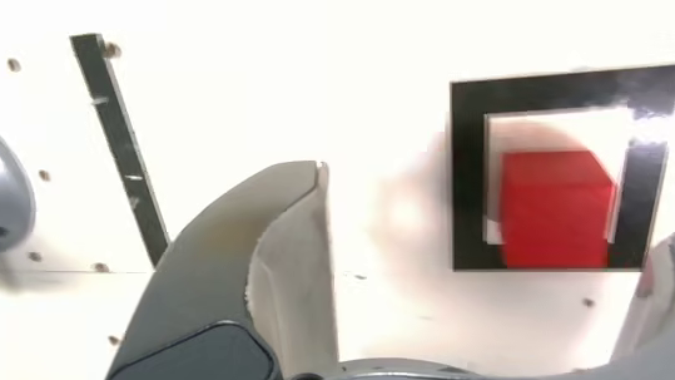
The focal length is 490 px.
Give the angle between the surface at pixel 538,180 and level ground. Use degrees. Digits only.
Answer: 88
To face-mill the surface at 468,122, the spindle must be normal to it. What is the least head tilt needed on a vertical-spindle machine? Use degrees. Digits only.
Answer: 0
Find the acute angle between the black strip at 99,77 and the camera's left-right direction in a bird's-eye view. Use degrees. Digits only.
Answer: 82
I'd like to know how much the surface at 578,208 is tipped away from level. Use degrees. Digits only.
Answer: 3
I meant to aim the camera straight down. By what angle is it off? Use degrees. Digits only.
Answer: 28
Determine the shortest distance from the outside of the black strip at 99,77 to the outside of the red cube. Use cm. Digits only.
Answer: 19.4
